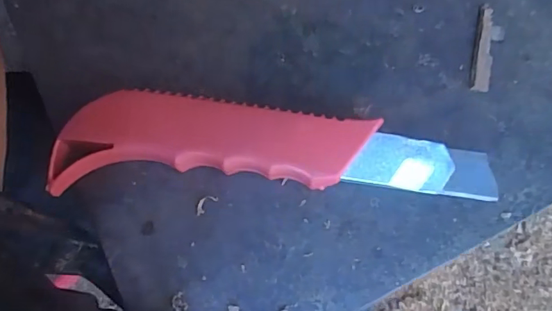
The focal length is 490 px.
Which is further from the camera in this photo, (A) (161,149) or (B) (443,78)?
(B) (443,78)

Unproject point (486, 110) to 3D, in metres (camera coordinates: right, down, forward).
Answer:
(0.085, -0.018, 0.199)

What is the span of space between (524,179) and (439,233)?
4.1 cm

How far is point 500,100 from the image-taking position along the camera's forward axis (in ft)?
0.66

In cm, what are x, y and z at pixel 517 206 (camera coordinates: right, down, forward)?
(9.2, 1.9, 18.9)

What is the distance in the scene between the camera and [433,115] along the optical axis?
7.77 inches

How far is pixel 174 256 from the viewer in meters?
0.18

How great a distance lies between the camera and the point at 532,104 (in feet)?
0.66

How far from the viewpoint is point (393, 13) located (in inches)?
8.26

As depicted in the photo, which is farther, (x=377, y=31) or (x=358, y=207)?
(x=377, y=31)

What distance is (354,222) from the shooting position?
0.610ft

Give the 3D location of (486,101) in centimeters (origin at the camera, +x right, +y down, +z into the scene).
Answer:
(8.5, -2.2, 20.0)

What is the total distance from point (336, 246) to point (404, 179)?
3.5 centimetres

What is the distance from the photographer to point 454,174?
180mm

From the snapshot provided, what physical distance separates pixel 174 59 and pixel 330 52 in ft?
0.22

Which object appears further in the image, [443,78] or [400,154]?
[443,78]

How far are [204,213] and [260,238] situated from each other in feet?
0.08

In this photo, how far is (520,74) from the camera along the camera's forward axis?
204 millimetres

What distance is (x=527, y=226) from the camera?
91.9cm

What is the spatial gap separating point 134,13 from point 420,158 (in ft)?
0.44

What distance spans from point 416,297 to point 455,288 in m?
0.10
